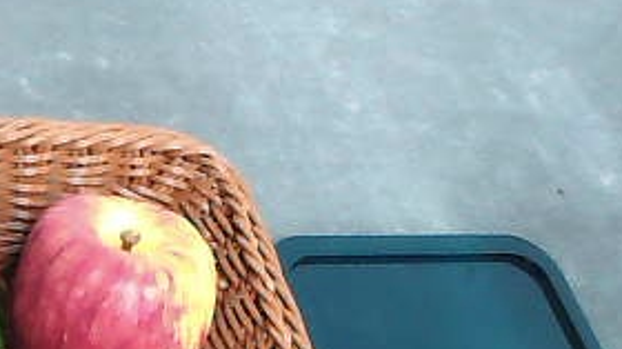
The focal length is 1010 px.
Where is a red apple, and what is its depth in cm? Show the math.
Position in the image: (116, 283)
Edges: (17, 282), (207, 326)
Size in the image = sqrt((207 - 17)^2 + (326 - 282)^2) = 195 px
Actual size ≈ 6.6 cm
Depth = focal length * actual size / size in the image = 1010 * 6.6 / 195 = 34.2 cm
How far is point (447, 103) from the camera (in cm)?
58.1
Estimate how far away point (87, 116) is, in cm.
48.4
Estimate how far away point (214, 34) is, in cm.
55.3
